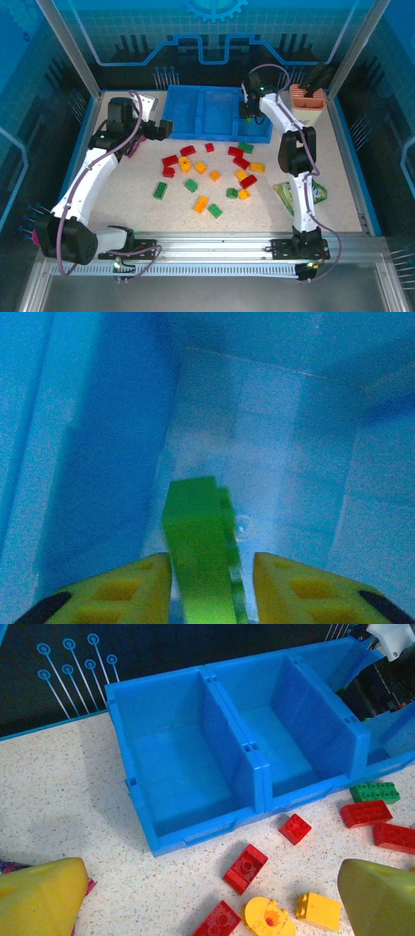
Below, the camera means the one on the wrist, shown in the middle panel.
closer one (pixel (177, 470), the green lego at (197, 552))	The green lego at (197, 552).
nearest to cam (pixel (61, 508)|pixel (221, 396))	Pixel (61, 508).
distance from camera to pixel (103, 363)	70 millimetres.
